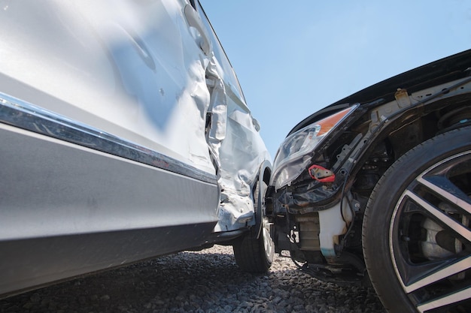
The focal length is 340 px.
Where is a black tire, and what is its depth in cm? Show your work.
Pixel: (256, 243)
Opposite edges: (253, 272), (262, 182)
Apparent size = sqrt((262 - 253)^2 + (272 - 182)^2) = 90 px
Real size: about 59.2 cm
Depth = focal length * real size / apparent size = 340 * 59.2 / 90 = 223.6 cm
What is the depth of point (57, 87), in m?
0.904
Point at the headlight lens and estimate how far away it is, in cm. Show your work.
Pixel: (302, 148)
Opposite edges: (270, 184), (354, 105)
Apparent size = sqrt((354 - 270)^2 + (184 - 105)^2) = 115 px
Real size: about 53.7 cm
Depth = focal length * real size / apparent size = 340 * 53.7 / 115 = 158.8 cm
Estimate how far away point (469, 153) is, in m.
1.199
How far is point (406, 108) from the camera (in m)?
1.355
